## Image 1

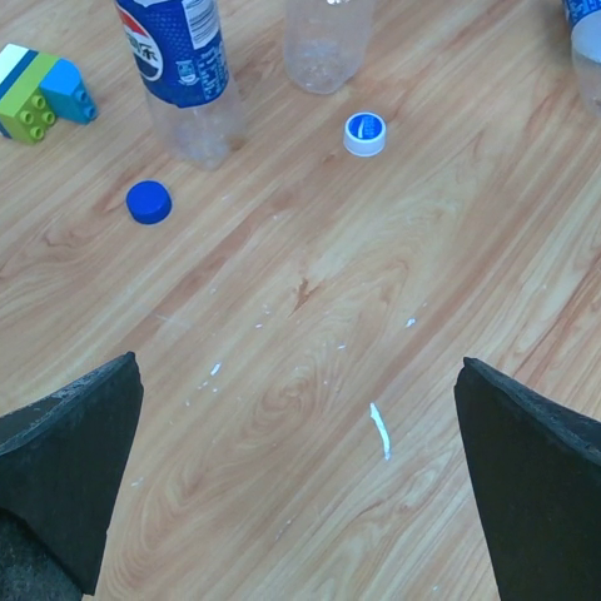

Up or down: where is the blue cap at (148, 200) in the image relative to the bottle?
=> down
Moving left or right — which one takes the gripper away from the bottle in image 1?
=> right
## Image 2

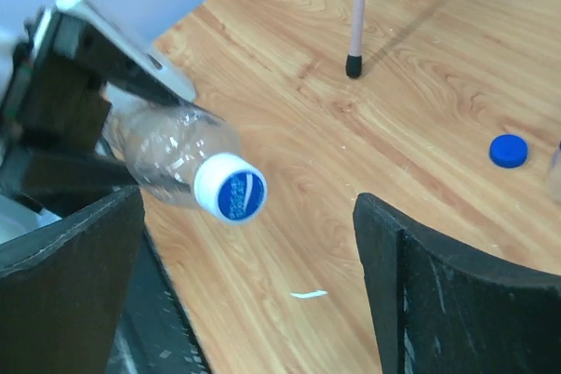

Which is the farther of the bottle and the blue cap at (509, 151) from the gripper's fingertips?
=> blue cap
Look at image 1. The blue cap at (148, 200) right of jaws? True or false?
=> false
